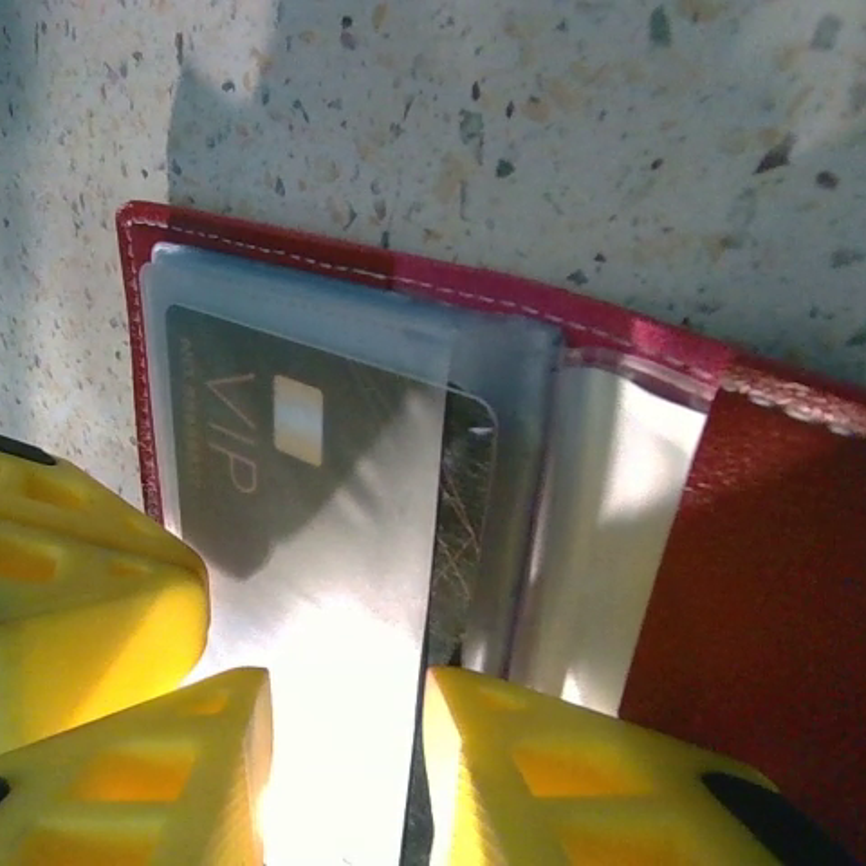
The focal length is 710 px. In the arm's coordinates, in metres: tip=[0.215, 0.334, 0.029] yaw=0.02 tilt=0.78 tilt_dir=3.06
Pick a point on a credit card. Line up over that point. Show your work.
Credit card: pixel (300, 488)
Spot straight below the gripper: (390, 671)
Error right in the image: about -0.017 m
Error up in the image: about 0.023 m
Image right, in the arm's axes = (cos(yaw), sin(yaw)) = (cos(0.02), sin(0.02)) = (1.000, 0.020)
Image up, in the arm's axes = (-sin(yaw), cos(yaw)) = (-0.020, 1.000)
Move = error right * image right + error up * image up = -0.017 * (1.000, 0.020) + 0.023 * (-0.020, 1.000) = (-0.017, 0.023) m
Goal = tip + move = (0.215, 0.334) + (-0.017, 0.023) = (0.198, 0.357) m
Distance to move = sqrt((-0.017)^2 + 0.023^2) = 0.029 m
Lined up already (within 0.02 m)? 0.029 >= 0.02, so no
